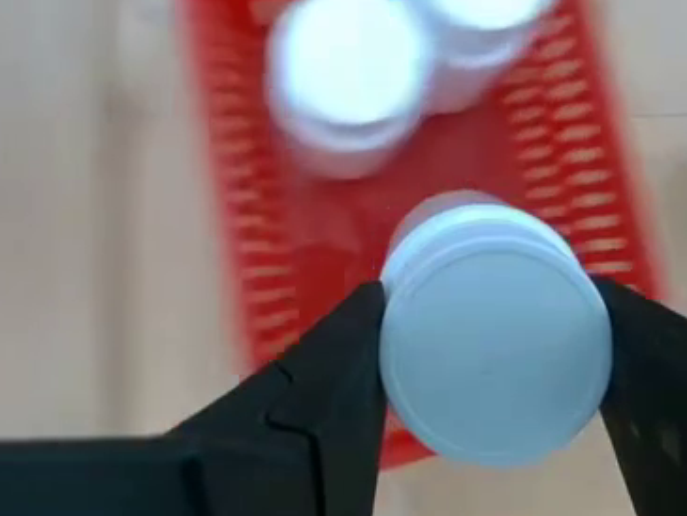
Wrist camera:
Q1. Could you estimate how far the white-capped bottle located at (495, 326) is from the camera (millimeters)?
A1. 89

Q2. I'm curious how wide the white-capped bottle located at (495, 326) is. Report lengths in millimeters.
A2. 34

